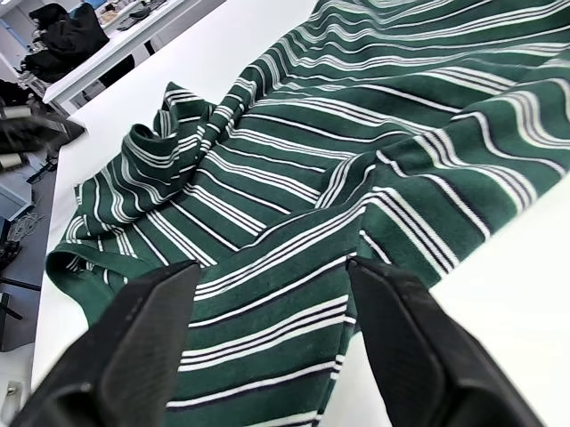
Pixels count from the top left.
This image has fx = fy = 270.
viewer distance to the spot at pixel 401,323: 6.4 centimetres
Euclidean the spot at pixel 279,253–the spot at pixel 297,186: 5.4 centimetres
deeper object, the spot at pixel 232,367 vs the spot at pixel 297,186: the spot at pixel 297,186
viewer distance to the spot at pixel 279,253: 14.8 centimetres
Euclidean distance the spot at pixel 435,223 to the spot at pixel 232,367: 11.4 centimetres
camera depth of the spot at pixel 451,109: 15.7 centimetres
